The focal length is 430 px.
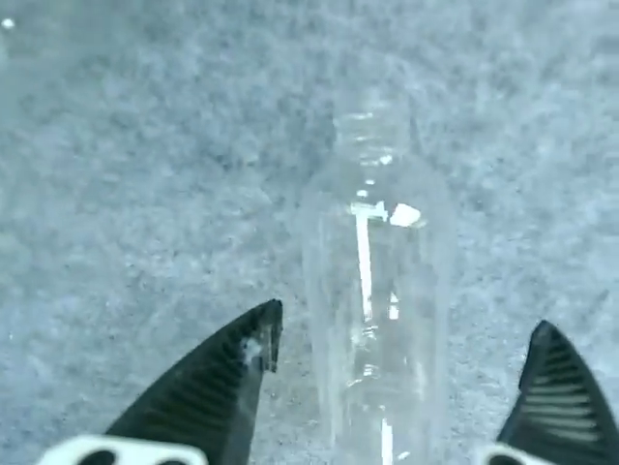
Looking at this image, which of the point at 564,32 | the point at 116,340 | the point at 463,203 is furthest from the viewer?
the point at 116,340

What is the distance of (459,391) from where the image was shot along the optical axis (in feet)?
0.541

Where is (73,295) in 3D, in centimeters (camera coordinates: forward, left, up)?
(15.5, 8.8, -2.2)

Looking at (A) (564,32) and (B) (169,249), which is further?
(B) (169,249)

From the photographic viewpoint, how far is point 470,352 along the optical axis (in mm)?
157

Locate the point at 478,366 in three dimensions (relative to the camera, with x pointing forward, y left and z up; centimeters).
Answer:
(16.0, -5.8, -4.9)

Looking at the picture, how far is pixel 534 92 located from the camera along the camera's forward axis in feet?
0.393

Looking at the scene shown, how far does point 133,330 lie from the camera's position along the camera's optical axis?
0.528 ft

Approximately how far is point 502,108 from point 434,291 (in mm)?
61

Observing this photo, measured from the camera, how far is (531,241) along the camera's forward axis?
138 mm

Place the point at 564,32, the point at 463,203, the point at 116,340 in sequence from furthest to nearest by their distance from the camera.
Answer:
the point at 116,340
the point at 463,203
the point at 564,32

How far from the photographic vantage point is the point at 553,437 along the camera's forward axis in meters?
0.078

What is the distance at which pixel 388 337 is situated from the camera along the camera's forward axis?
5.90 inches

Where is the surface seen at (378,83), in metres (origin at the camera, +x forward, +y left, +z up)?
(0.121, -0.016, 0.041)

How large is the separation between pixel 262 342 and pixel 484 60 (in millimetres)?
93

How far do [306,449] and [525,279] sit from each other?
11.3 cm

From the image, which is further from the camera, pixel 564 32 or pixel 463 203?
pixel 463 203

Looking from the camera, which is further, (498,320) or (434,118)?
(498,320)

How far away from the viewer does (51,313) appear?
0.159 meters

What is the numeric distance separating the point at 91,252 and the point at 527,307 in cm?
14.9

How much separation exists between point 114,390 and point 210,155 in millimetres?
107

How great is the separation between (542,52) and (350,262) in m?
0.080

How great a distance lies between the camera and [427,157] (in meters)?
0.128
